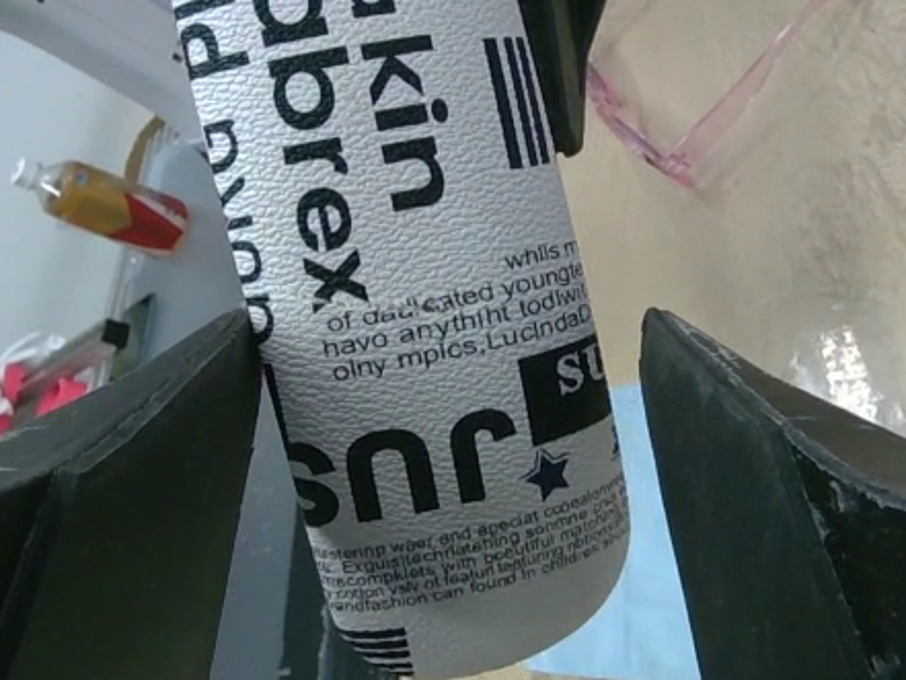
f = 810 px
the depth at the light blue cloth at (637, 637) (cm)? No need to be exact.
=> 37 cm
Am I to the right of the light blue cloth at (637, 637), meaning I should slide left? Yes or no?
=> No
